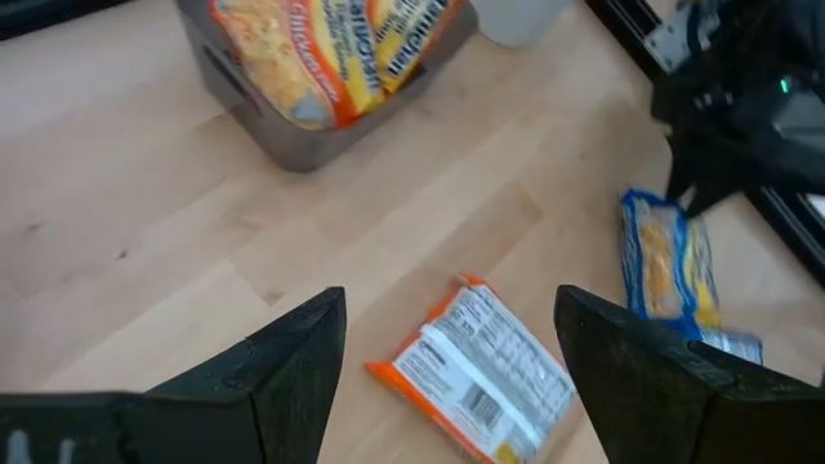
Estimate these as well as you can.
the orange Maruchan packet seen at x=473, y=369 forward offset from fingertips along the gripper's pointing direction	15.6 centimeters
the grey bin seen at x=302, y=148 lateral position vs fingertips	left 8.8 centimeters
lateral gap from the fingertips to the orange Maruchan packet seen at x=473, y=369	right 3.1 centimeters
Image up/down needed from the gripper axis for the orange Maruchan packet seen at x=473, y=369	down
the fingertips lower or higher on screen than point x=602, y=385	higher
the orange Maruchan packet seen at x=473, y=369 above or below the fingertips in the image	below
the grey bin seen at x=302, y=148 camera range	28.5 centimeters
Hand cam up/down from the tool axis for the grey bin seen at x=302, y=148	up
